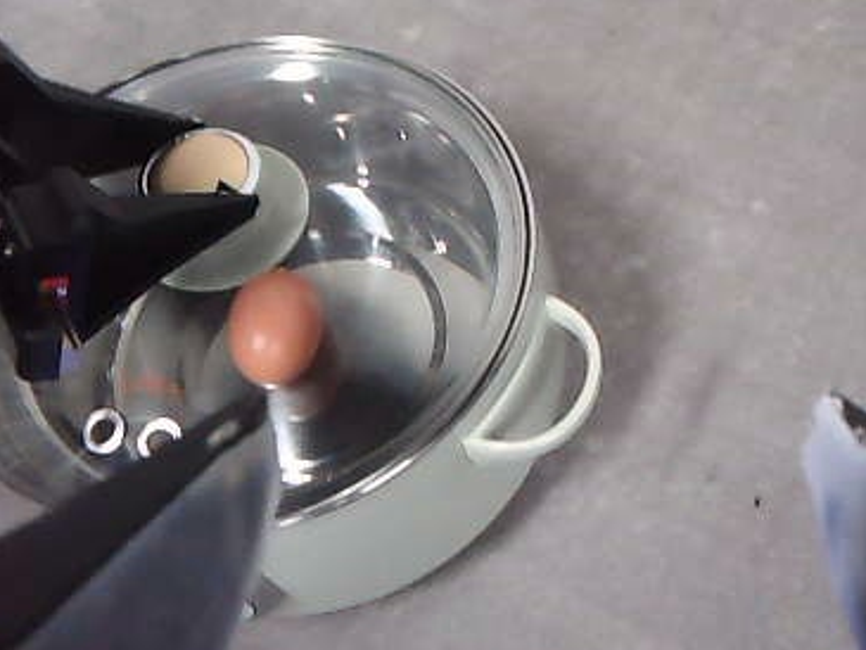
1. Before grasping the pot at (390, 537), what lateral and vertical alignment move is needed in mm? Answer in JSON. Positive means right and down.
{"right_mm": -61, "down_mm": 203}
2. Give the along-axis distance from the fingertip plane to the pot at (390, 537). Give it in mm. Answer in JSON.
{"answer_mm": 236}
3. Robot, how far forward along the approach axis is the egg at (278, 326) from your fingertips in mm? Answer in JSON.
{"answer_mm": 316}
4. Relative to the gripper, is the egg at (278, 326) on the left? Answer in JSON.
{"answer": true}
